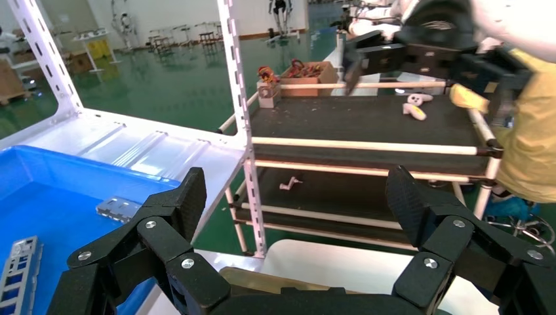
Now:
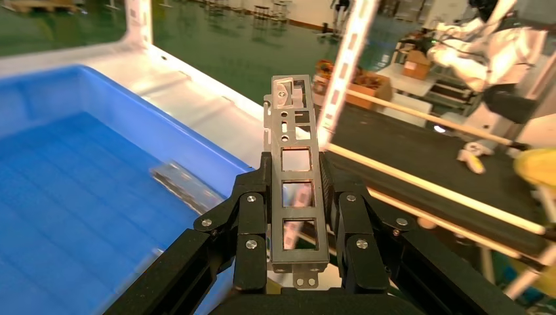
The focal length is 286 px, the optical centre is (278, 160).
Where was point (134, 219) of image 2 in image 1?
hidden
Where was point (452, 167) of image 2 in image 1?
[399, 122]
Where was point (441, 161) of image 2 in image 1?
[388, 119]
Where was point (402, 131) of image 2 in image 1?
[351, 105]
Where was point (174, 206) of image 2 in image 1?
hidden
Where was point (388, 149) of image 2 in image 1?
[339, 126]
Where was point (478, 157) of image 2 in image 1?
[419, 105]
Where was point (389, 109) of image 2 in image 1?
[337, 90]
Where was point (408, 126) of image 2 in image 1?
[358, 99]
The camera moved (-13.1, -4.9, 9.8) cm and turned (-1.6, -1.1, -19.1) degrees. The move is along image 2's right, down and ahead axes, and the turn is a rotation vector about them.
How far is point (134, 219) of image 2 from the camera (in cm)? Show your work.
In image 1: hidden, so can't triangulate
Depth by eye: about 31.6 cm
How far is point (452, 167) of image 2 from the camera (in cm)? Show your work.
In image 1: (399, 122)
Lens distortion: small
With the camera's turn undone = (399, 122) rotated by (1.6, 1.1, 19.1) degrees = (413, 157)
Parallax in x = 413 - 452 = -39 px
Pixels from centre = 413 - 278 = 135 px
Depth = (focal length * move right - pixels from centre * move ahead) / parallax = (286 * (-13.1) - 135 * 9.8) / (-39) = (-3746.6 - 1323) / (-39) = -5069.6 / (-39) = 130.0 cm
